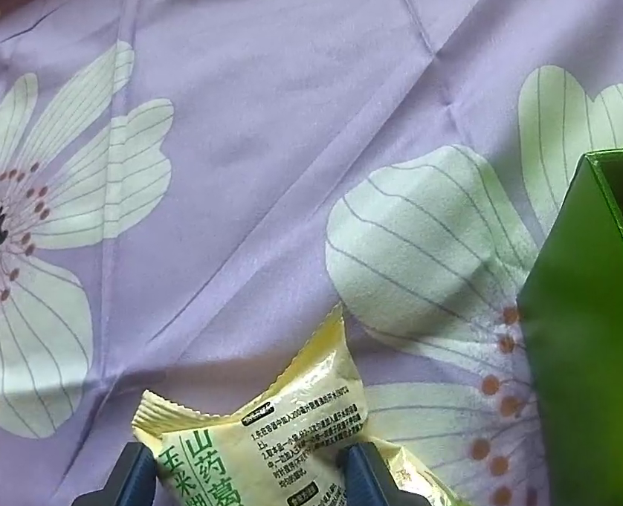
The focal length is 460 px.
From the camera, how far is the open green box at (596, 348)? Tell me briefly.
87 mm or so.

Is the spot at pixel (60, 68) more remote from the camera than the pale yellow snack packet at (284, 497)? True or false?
True

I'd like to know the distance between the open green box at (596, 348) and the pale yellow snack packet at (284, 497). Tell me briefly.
Estimated: 83 mm.

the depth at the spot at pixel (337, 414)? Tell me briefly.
The depth is 111 mm.

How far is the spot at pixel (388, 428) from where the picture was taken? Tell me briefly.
Roughly 127 mm from the viewpoint.

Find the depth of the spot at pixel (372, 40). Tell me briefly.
203 mm from the camera.

